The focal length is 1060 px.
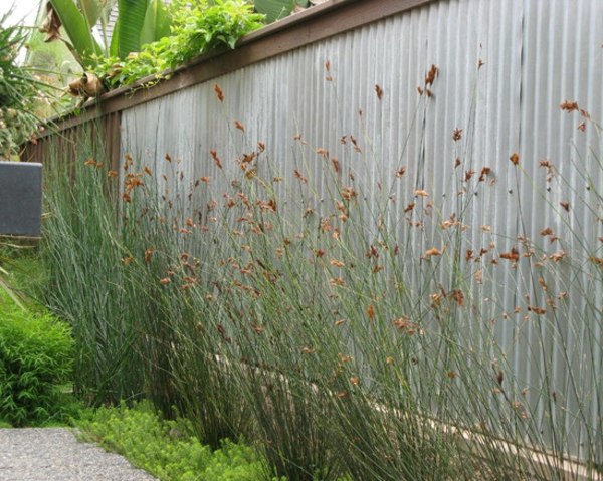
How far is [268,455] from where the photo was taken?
385cm

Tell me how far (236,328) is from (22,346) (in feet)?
6.08

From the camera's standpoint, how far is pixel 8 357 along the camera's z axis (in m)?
5.50

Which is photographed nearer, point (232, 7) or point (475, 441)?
point (475, 441)

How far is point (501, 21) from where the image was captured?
3.73 metres

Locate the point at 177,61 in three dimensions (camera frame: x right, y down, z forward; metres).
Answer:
(-0.79, -1.14, 6.76)

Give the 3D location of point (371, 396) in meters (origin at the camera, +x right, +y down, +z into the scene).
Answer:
(0.21, 0.47, 3.21)

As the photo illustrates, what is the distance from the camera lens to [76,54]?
11.5 meters

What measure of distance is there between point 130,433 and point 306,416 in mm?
1264

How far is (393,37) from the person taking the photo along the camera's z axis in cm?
443

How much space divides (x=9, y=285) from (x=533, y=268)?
13.5 ft

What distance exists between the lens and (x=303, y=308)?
134 inches

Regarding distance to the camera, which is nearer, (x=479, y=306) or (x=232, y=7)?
(x=479, y=306)

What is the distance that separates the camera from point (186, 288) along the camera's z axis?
450 cm

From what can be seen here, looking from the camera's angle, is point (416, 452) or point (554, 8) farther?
point (554, 8)

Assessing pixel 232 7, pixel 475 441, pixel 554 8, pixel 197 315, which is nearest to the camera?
pixel 475 441

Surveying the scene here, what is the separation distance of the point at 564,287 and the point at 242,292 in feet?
4.62

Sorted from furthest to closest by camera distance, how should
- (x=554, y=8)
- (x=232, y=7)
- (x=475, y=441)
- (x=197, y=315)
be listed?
(x=232, y=7)
(x=197, y=315)
(x=554, y=8)
(x=475, y=441)

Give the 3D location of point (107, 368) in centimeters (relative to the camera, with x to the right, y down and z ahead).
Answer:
(-101, 66, 554)

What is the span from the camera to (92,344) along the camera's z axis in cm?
559

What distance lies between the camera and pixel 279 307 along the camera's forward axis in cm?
355

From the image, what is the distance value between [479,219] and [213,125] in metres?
2.83

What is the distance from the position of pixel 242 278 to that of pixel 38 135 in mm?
5646
